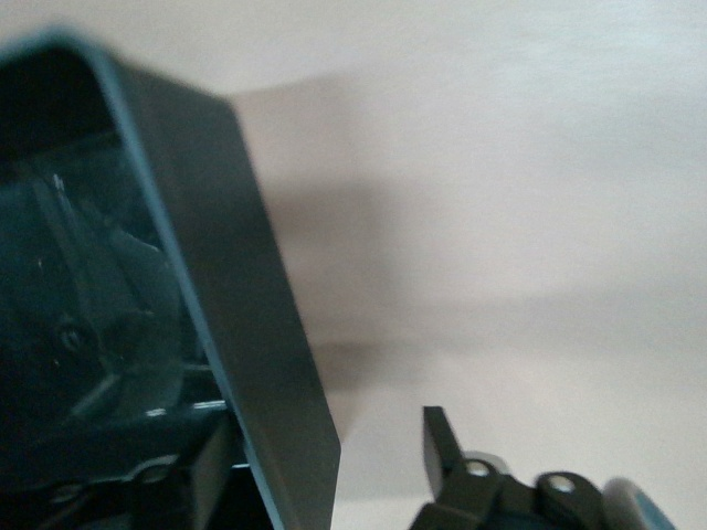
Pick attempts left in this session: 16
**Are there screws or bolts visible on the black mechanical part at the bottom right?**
Yes, round metal screw or bolt heads can be seen on it.

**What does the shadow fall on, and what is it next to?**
The shadow falls on the pale surface, next to the dark box-like container.

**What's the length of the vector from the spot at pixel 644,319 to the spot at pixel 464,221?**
Around 10.5 cm, point to point.

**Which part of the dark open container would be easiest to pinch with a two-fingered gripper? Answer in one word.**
Rim

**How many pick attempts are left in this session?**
16 pick attempts

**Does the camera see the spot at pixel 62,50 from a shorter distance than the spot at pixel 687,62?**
Yes.

